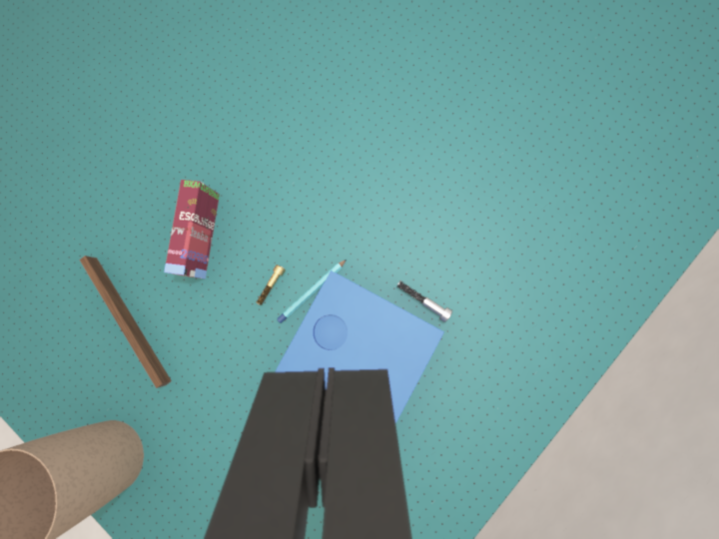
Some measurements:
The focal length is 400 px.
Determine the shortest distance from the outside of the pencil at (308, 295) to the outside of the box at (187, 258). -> 10 cm
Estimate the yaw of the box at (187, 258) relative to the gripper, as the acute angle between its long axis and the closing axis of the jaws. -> 81°
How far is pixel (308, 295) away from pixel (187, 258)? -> 13 cm
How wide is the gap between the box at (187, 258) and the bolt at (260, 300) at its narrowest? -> 7 cm
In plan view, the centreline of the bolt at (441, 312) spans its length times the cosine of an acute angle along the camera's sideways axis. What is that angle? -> 34°
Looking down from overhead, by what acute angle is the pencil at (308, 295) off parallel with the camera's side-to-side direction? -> 42°
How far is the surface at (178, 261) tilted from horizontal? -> 0°
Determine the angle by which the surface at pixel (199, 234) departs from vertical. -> 0°
